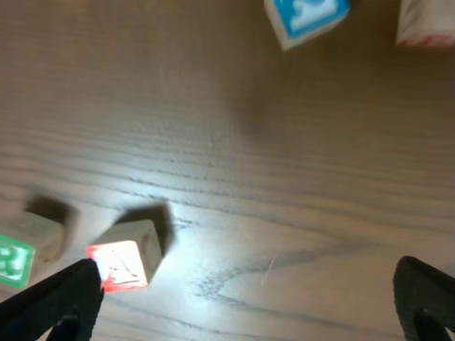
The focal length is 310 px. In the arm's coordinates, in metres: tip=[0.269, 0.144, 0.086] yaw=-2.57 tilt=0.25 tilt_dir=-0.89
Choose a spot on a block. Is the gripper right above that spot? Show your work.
Block: pixel (440, 23)
Spot straight below the gripper: (247, 196)
Gap right in the image ≈ 0.088 m
Gap up in the image ≈ 0.092 m
Image right, in the arm's axes = (cos(yaw), sin(yaw)) = (cos(-2.57), sin(-2.57)) = (-0.841, -0.541)
Image up, in the arm's axes = (-sin(yaw), cos(yaw)) = (0.541, -0.841)
Move = gap right × image right + gap up × image up = 0.088 × (-0.841, -0.541) + 0.092 × (0.541, -0.841) = (-0.024, -0.125) m
New position = tip + move = (0.269, 0.144) + (-0.024, -0.125) = (0.245, 0.019) m
Length of the move = √((-0.024)² + (-0.125)²) = 0.127 m
Lined up (within 0.02 m)? 0.127 ≥ 0.02, so no
